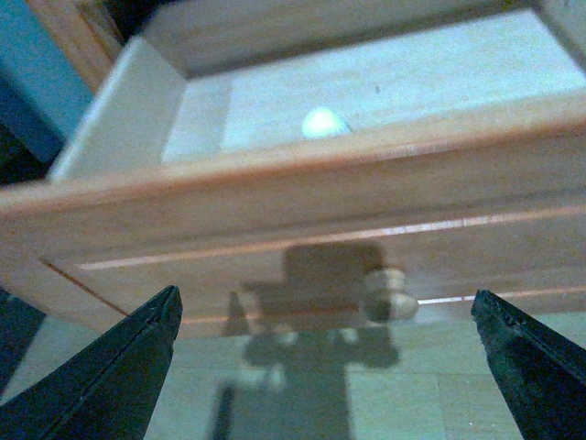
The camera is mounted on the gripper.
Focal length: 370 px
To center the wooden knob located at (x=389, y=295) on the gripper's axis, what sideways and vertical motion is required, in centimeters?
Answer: 3.2 cm to the right / 3.3 cm down
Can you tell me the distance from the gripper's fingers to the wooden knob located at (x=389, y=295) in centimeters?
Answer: 6.1 cm
